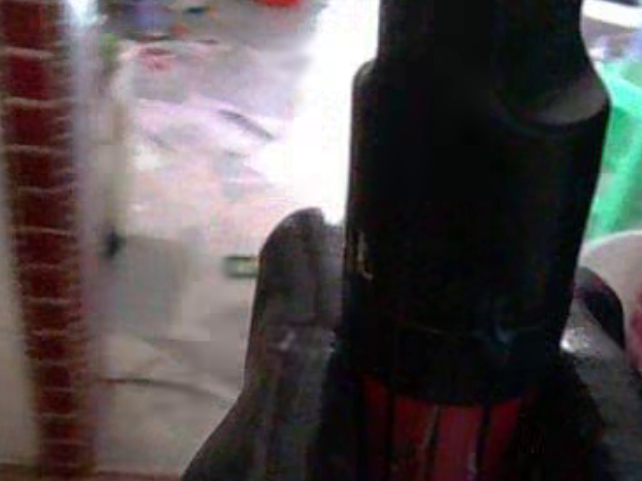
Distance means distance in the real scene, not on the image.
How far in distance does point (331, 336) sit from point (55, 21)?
660mm

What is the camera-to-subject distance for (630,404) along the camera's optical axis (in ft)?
0.216

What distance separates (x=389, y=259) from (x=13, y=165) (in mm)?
736

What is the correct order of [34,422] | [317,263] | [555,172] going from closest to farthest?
[555,172]
[317,263]
[34,422]

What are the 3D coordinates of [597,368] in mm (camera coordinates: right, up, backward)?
(29, -13, -71)

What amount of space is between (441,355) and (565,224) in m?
0.016

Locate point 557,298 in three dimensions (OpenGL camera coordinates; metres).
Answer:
(0.022, -0.005, -0.065)

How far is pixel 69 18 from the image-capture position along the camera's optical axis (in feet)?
2.175

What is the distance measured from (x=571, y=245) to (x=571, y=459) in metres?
0.021

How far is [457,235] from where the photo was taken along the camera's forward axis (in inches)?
2.35

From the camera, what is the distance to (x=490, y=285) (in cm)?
6.1

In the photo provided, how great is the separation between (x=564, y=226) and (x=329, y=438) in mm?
27

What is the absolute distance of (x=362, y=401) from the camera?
74mm

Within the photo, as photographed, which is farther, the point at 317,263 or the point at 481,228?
the point at 317,263

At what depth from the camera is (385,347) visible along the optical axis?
6.8 centimetres

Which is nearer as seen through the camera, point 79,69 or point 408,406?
point 408,406

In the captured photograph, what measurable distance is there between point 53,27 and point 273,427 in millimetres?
671

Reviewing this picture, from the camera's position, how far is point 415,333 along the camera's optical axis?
65 millimetres

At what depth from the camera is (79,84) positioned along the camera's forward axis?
2.376 feet

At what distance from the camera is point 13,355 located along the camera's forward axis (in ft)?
2.853

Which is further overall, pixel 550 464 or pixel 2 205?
pixel 2 205

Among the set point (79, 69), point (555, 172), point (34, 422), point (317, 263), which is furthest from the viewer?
point (34, 422)

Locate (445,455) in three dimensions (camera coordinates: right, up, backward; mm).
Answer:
(13, -22, -72)
